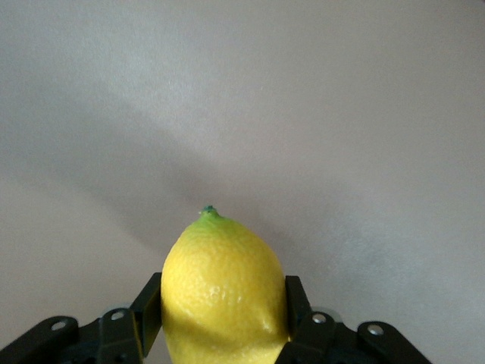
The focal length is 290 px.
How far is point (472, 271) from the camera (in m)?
0.266
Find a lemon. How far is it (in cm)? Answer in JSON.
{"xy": [224, 296], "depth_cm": 12.1}
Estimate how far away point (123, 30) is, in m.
0.222
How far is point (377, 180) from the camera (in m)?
0.249
